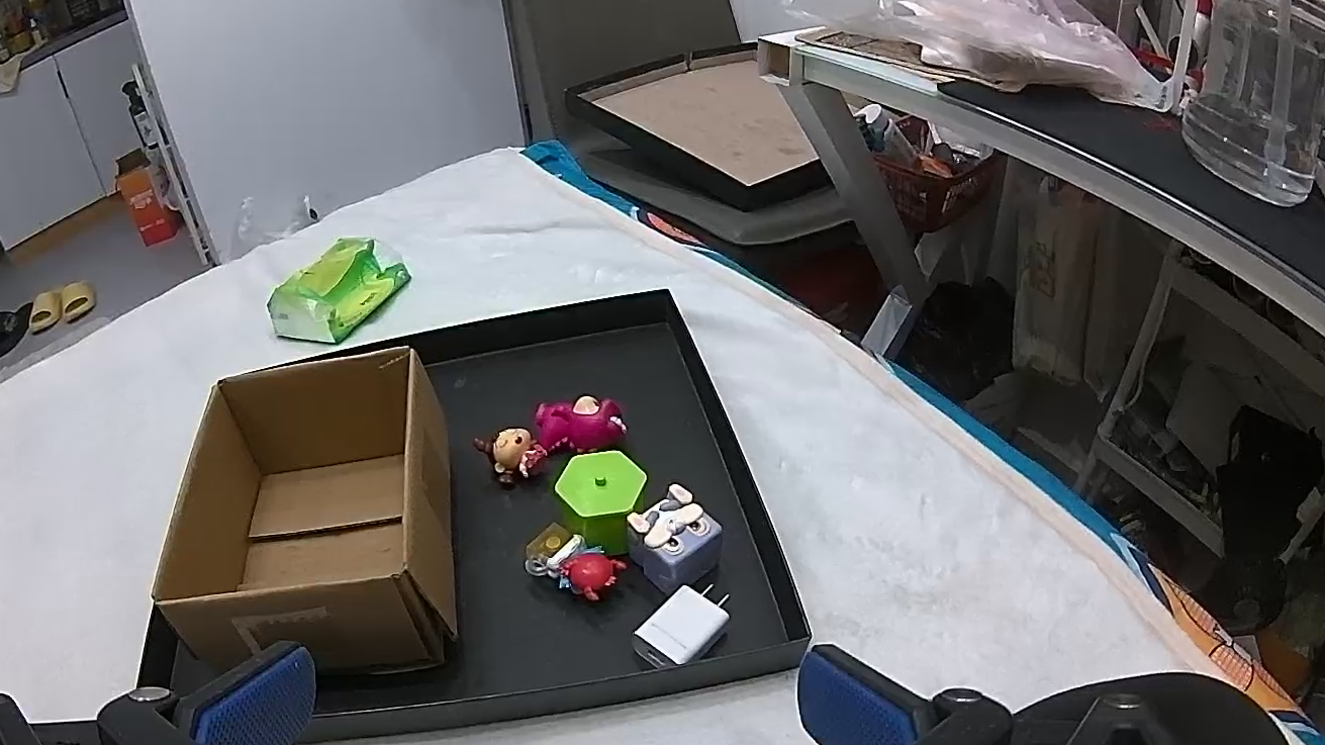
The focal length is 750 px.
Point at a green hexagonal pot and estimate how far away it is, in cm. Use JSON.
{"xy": [599, 495], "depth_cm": 43.9}
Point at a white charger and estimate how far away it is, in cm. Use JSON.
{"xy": [682, 629], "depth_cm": 39.9}
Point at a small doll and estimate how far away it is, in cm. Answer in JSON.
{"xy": [513, 452], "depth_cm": 50.1}
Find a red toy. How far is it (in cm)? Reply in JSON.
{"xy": [589, 573], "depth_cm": 42.8}
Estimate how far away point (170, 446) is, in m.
0.609
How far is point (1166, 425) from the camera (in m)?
0.630
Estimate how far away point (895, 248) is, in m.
0.760
